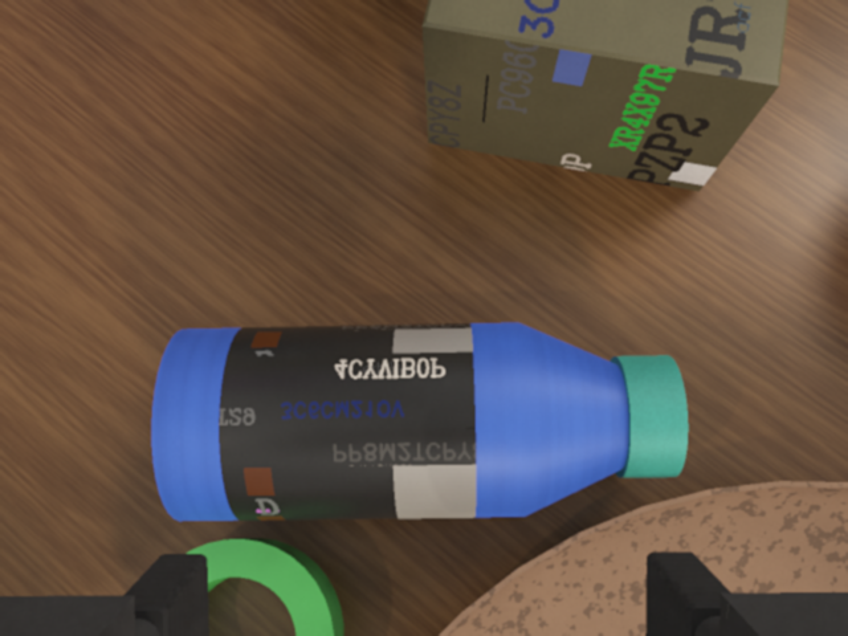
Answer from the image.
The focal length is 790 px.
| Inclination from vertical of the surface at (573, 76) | 0° |
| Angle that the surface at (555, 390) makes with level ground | 26° |
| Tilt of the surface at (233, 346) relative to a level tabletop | 41° |
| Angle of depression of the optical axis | 75° |
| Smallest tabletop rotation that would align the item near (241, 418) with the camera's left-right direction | 1° |
